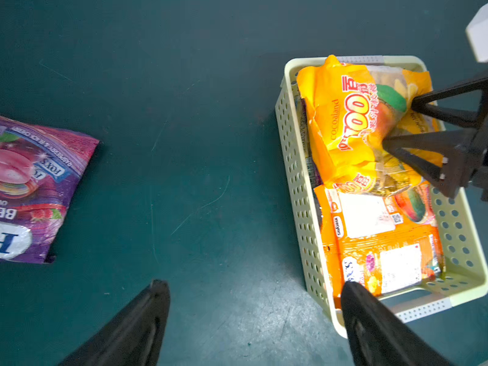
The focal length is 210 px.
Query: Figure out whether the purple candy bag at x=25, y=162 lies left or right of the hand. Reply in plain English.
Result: Relative to the gripper, the purple candy bag is on the left.
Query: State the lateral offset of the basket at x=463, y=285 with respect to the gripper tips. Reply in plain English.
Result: Compared with the fingertips, the basket sits off to the side by 25.2 cm to the right.
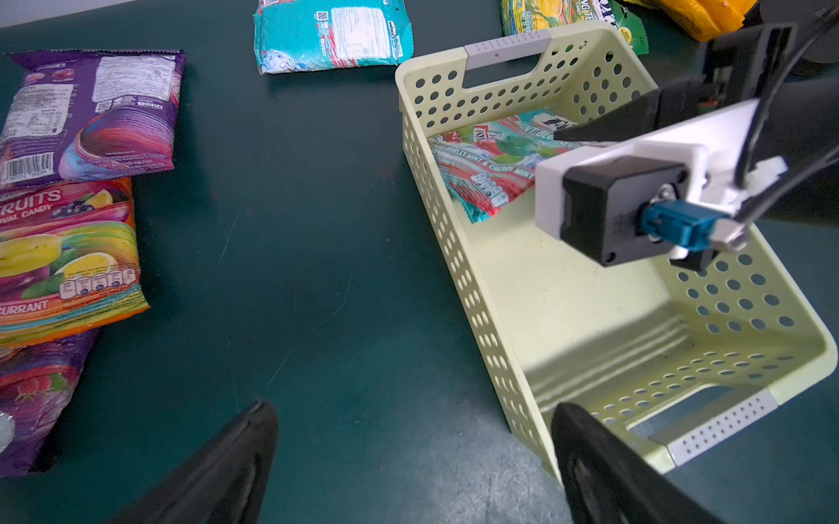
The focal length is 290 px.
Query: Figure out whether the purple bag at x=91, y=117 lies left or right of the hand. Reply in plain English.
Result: Relative to the gripper, the purple bag at x=91, y=117 is on the left.
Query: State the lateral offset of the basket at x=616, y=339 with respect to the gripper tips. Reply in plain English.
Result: Compared with the fingertips, the basket sits off to the side by 17.8 cm to the right.
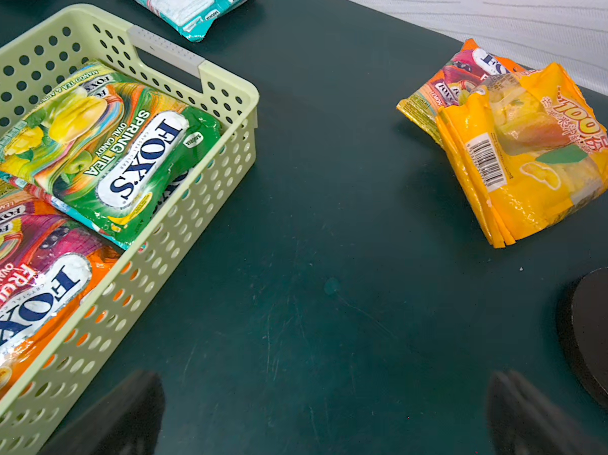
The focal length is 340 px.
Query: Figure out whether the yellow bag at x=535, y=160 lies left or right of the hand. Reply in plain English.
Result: Relative to the gripper, the yellow bag is on the right.
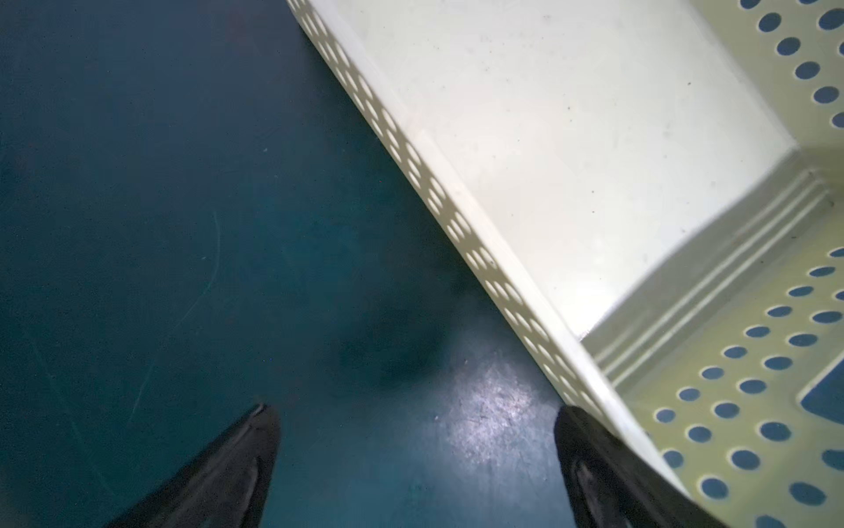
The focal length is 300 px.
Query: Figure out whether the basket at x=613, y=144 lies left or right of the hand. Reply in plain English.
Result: Relative to the gripper, the basket is on the right.
